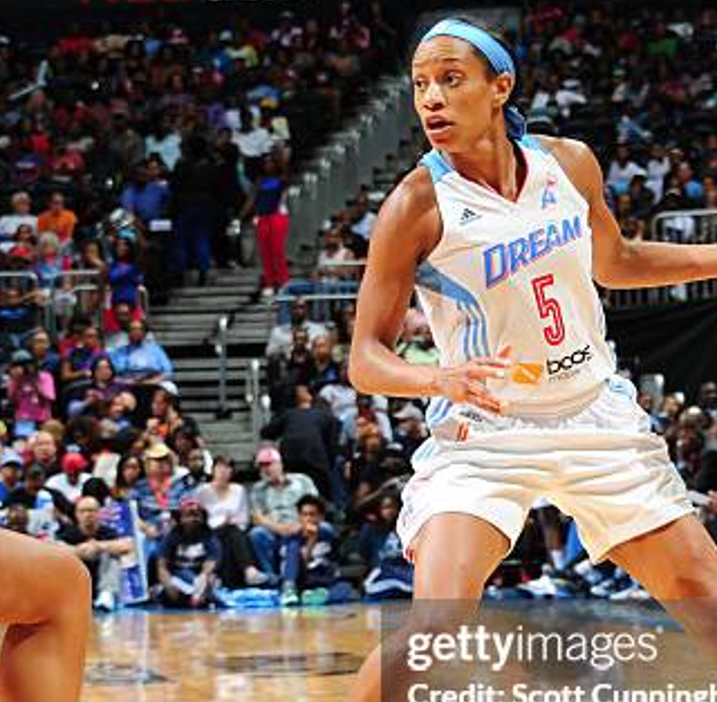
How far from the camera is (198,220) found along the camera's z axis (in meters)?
20.5

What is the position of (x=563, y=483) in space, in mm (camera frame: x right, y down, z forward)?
(483, 312, 4541)

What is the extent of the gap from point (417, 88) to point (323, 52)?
20.0m

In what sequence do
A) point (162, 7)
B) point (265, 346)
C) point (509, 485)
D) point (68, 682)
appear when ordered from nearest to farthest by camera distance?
point (68, 682) < point (509, 485) < point (265, 346) < point (162, 7)

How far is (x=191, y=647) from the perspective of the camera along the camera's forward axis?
432 inches

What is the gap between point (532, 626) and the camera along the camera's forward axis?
11591mm

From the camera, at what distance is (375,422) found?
15.0 meters

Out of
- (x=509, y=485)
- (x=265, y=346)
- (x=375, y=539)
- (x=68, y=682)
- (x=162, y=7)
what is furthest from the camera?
(x=162, y=7)

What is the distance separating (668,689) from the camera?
851cm

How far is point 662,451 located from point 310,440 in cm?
1036

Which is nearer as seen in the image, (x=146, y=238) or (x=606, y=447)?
(x=606, y=447)

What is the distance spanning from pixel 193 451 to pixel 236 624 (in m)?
2.71

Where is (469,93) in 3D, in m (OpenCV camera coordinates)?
(0.26, -0.61, 4.62)

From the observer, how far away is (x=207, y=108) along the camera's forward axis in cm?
2297

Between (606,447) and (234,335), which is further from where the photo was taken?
(234,335)

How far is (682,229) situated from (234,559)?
548 cm

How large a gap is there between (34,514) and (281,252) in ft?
21.1

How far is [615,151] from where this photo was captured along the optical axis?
812 inches

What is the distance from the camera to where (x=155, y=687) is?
29.1ft

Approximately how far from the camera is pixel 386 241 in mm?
4550

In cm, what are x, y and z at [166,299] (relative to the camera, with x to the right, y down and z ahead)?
(-198, -53, 1985)

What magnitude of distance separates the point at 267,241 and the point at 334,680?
11172mm

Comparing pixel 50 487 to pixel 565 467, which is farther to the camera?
pixel 50 487
